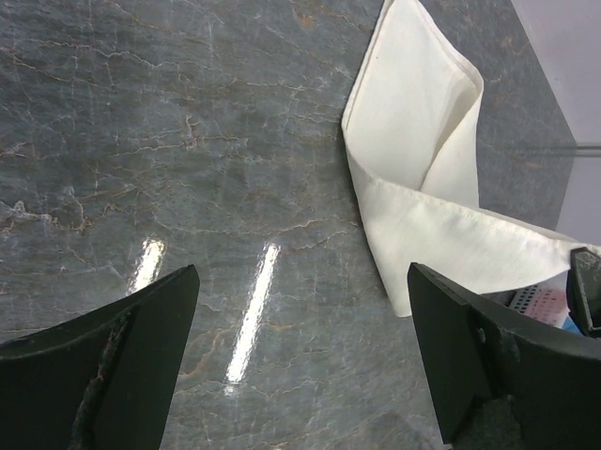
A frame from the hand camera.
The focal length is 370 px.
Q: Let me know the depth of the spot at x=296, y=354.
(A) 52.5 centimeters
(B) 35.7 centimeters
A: (B)
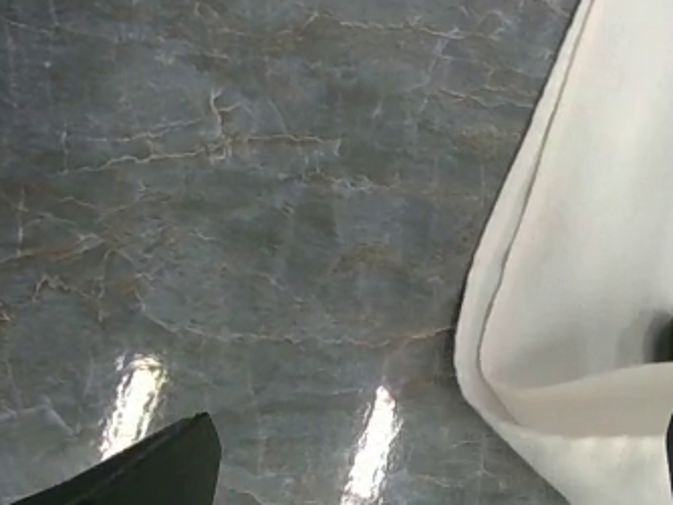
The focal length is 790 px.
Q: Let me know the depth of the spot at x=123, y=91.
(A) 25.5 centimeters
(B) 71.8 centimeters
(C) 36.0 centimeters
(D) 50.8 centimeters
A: (A)
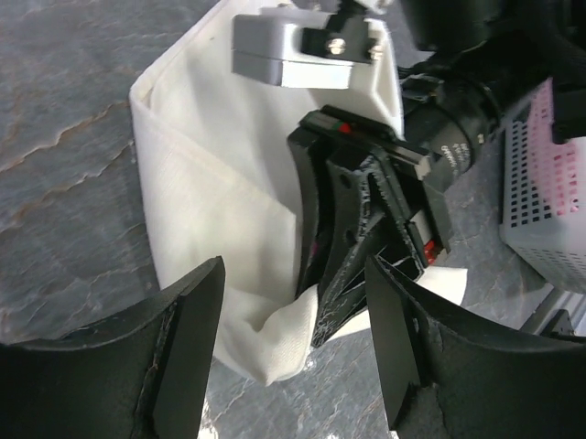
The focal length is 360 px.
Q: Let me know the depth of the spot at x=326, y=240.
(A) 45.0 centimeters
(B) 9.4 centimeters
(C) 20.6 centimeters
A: (C)
